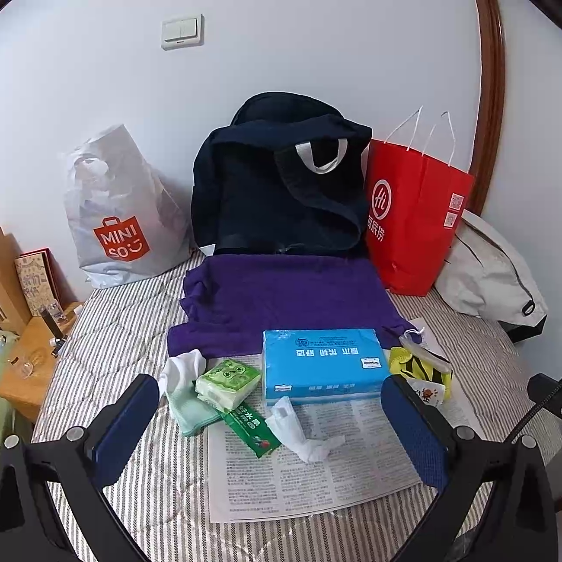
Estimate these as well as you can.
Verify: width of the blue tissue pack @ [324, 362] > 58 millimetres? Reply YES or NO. YES.
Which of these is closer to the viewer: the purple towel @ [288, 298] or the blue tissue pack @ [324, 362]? blue tissue pack
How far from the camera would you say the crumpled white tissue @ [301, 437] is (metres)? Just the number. 0.271
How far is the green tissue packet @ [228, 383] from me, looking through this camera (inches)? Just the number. 11.5
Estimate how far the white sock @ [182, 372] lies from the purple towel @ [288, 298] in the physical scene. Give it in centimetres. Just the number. 23.6
